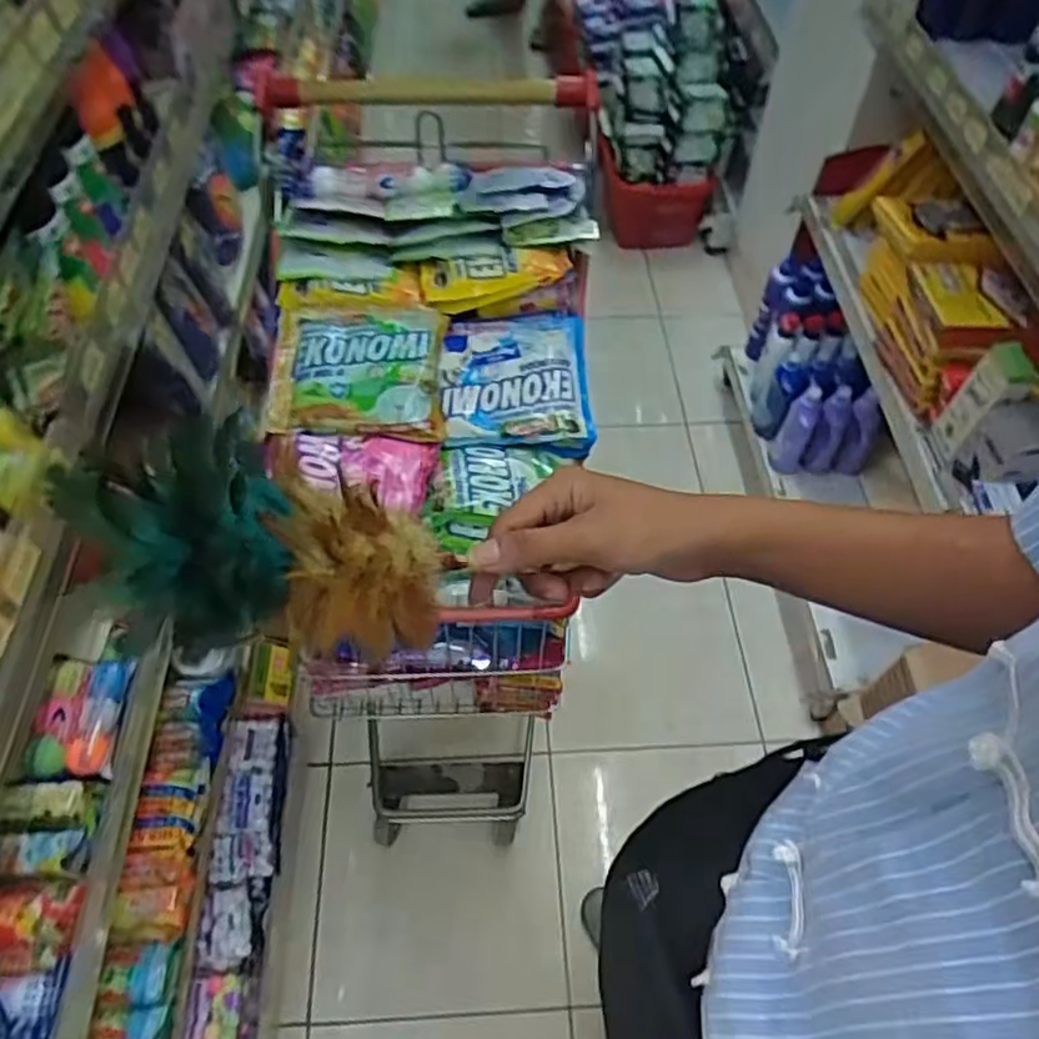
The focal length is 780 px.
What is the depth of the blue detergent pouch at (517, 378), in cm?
84.3
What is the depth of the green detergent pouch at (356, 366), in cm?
83.0
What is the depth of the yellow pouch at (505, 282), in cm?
90.6
